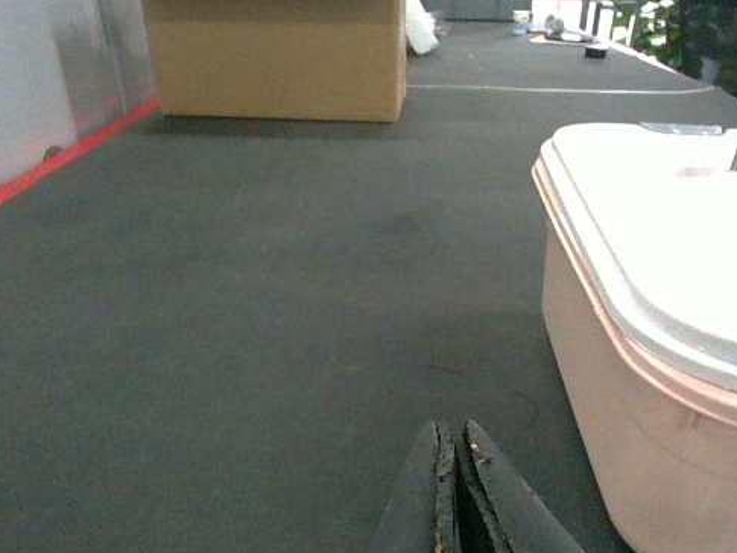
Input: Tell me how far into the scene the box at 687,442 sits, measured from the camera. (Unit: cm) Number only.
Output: 24.8
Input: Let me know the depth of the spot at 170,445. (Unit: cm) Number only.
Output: 40.7
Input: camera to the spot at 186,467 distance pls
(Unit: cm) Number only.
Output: 38.9
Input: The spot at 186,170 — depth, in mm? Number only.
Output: 928
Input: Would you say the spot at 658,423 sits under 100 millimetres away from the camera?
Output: No.
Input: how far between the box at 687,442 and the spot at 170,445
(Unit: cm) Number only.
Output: 31.2
